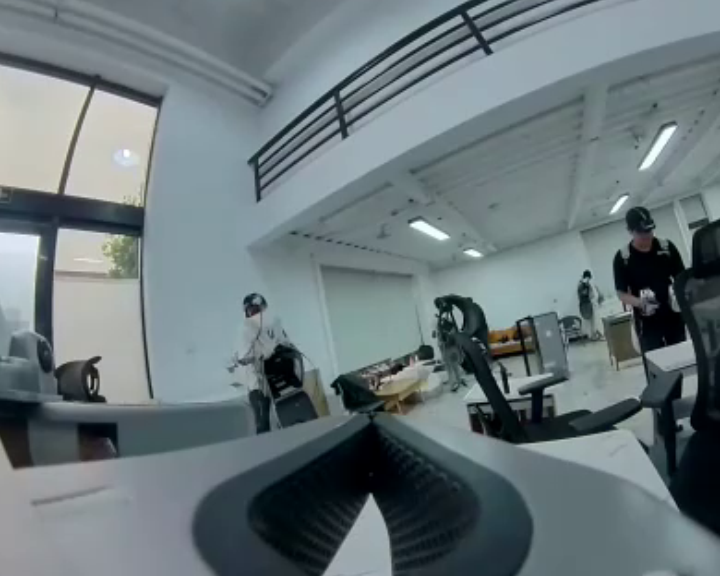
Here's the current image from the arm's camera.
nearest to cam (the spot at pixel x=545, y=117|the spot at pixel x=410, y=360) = the spot at pixel x=545, y=117
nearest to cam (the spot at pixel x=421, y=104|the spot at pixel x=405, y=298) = the spot at pixel x=421, y=104
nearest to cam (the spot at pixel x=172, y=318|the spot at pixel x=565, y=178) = the spot at pixel x=172, y=318
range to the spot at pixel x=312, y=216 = 9 feet
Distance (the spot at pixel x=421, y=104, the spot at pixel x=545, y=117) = 4 feet
